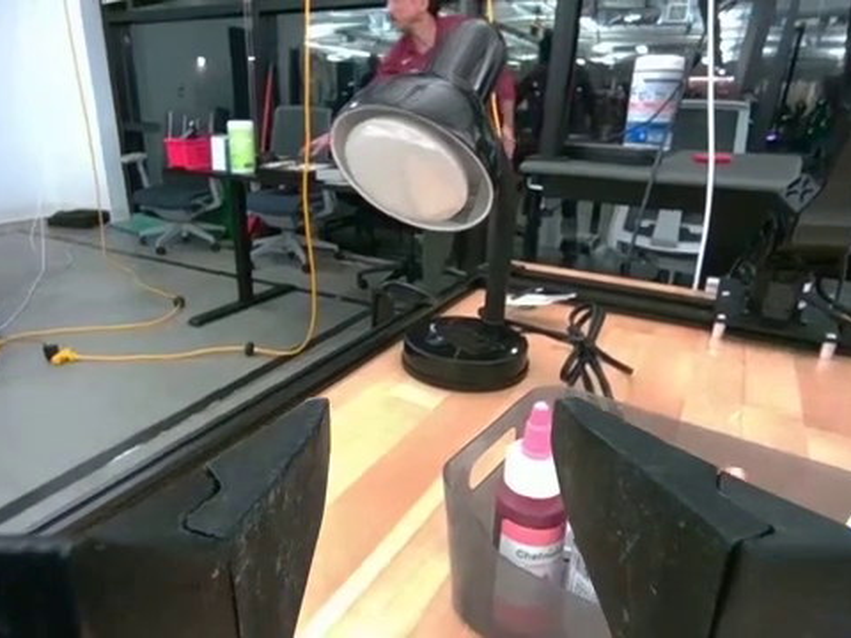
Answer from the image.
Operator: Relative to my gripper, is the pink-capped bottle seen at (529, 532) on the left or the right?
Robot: Right
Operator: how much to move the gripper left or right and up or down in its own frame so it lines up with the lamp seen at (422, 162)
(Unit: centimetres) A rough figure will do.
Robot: 1 centimetre right, 3 centimetres up
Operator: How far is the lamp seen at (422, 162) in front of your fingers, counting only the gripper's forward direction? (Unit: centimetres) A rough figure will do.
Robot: 30 centimetres
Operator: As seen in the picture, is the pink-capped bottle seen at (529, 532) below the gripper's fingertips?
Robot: Yes
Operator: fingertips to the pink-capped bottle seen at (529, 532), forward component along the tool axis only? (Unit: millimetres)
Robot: 102 millimetres
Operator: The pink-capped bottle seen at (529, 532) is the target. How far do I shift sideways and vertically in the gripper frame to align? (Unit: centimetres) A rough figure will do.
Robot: 5 centimetres right, 11 centimetres down
